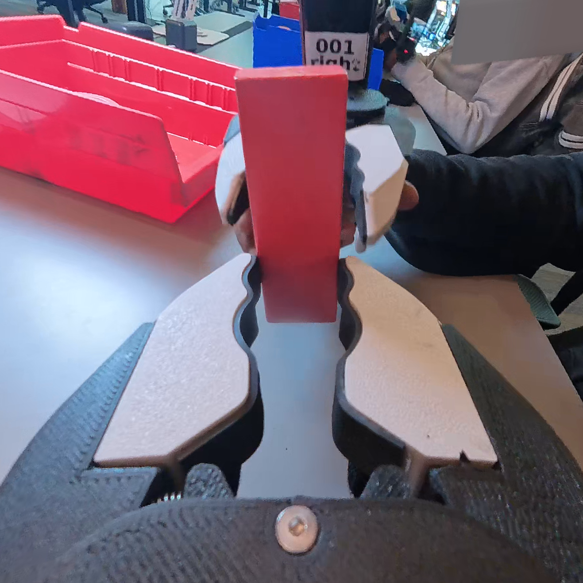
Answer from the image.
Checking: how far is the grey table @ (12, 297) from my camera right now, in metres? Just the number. 0.254
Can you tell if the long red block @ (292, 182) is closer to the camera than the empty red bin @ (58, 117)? yep
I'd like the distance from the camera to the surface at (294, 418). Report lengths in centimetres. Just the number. 22.3
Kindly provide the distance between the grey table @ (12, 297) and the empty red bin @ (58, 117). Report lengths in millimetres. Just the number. 152
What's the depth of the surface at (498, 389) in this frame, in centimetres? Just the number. 7.5
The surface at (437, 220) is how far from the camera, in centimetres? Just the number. 33.7
